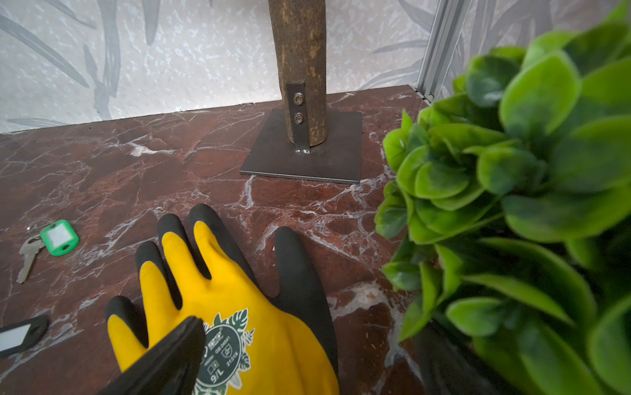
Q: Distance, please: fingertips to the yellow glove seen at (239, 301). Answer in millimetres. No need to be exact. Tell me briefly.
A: About 64 mm straight-line.
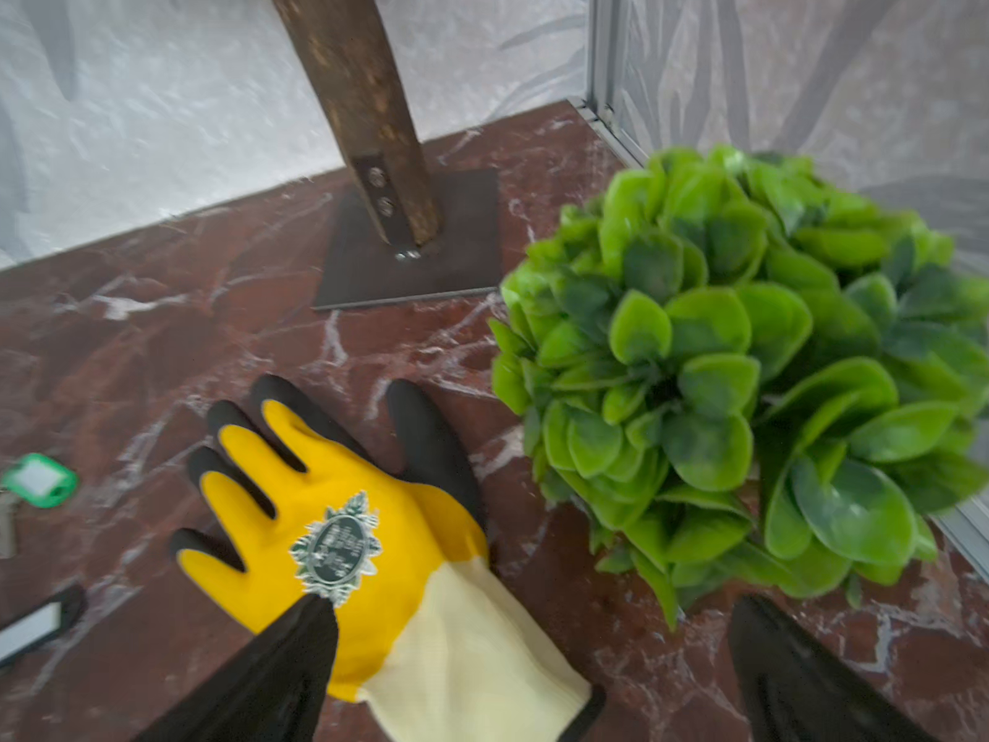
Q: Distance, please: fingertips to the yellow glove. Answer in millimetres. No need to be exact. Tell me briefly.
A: About 107 mm straight-line.
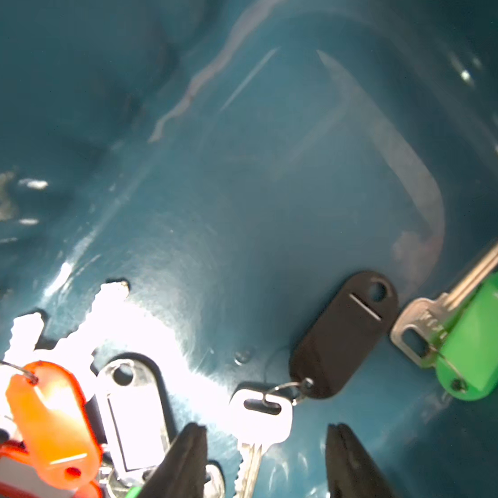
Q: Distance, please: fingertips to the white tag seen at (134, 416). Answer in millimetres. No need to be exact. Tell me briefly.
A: About 50 mm straight-line.
